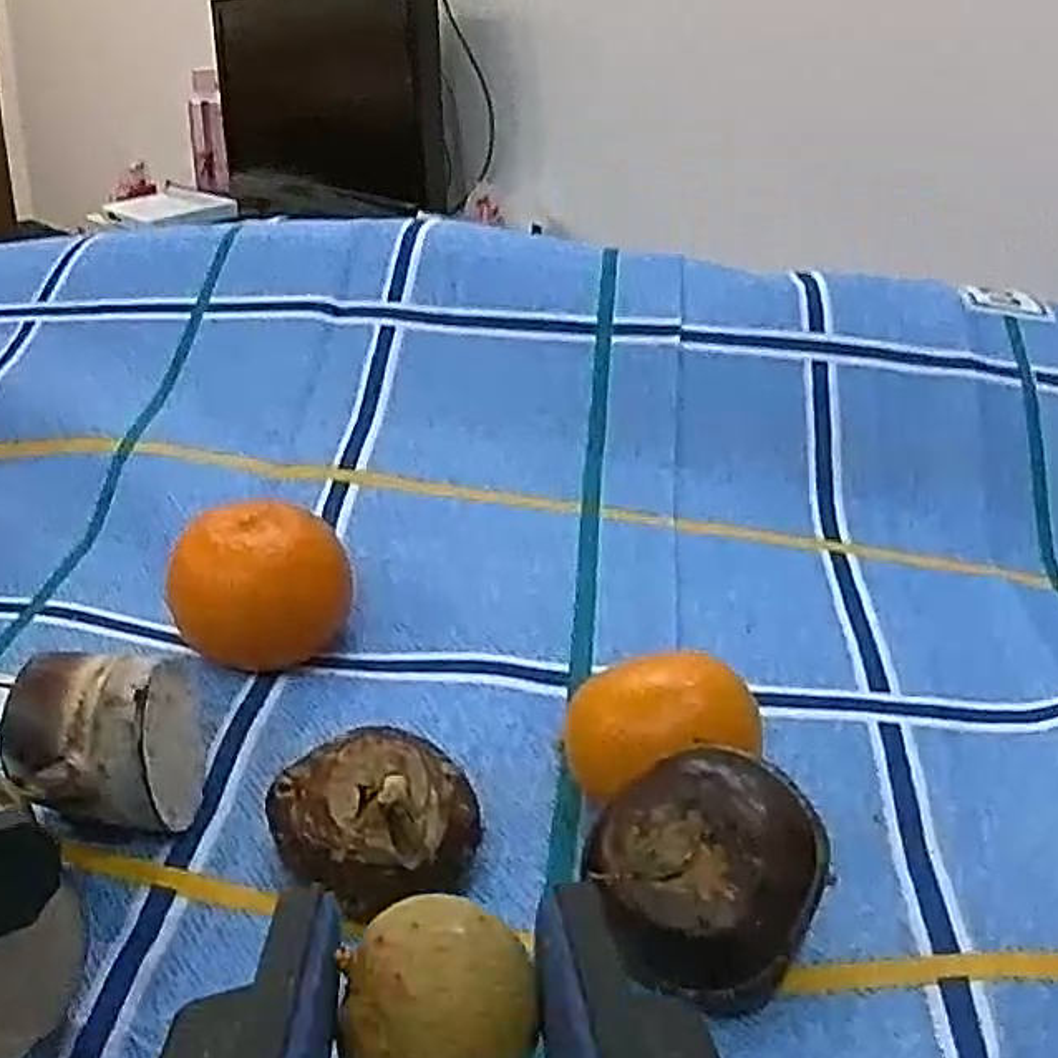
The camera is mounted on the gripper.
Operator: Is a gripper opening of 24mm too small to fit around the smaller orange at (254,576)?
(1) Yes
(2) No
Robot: 1
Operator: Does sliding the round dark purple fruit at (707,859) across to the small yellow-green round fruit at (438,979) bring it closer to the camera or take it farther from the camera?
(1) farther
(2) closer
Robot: 2
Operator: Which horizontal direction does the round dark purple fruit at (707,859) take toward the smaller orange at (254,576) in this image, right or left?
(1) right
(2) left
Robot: 2
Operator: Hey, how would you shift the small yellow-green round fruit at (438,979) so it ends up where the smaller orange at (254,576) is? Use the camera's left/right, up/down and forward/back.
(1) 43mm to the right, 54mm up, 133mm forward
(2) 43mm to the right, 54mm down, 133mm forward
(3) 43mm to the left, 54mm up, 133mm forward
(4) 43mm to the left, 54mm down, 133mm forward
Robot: 3
